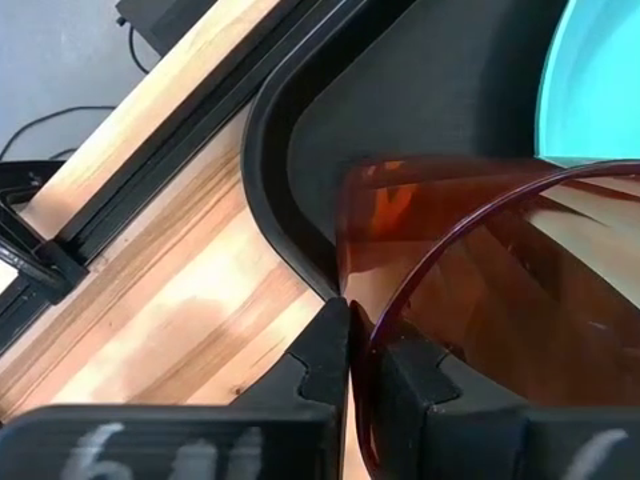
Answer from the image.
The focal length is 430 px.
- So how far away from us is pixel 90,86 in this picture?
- 103.0 cm
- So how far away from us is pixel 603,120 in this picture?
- 22.6 cm
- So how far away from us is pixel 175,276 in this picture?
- 24.1 cm
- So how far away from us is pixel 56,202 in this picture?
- 22.1 cm
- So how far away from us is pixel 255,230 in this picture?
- 23.7 cm
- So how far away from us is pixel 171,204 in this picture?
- 23.2 cm
